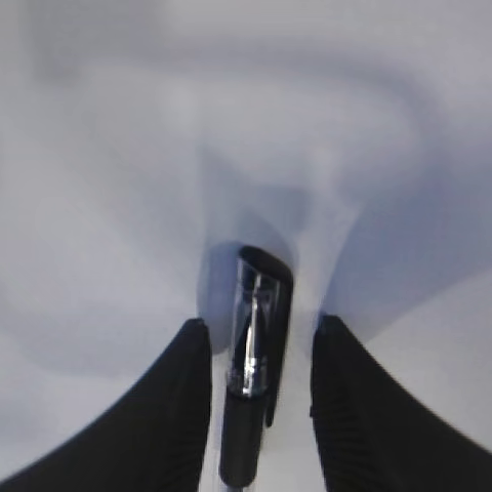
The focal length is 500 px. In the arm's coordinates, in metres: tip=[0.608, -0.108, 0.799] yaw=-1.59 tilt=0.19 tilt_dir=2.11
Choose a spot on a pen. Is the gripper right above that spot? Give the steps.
Pen: pixel (252, 360)
Going straight down, the gripper lands at: (257, 332)
Error right in the picture ~ 0.000 m
Error up in the picture ~ -0.002 m
Picture right, in the arm's axes = (cos(yaw), sin(yaw)) = (cos(-1.59), sin(-1.59)) = (-0.019, -1.000)
Picture up, in the arm's axes = (-sin(yaw), cos(yaw)) = (1.000, -0.019)
Move = error right * picture right + error up * picture up = 0.000 * (-0.019, -1.000) + (-0.002) * (1.000, -0.019) = (-0.002, 0.000) m
Target = tip + move = (0.608, -0.108) + (-0.002, 0.000) = (0.606, -0.108) m
Length of the move = sqrt((-0.002)**2 + 0.000**2) = 0.002 m
Lined up (within 0.02 m)? 0.002 < 0.02, so yes
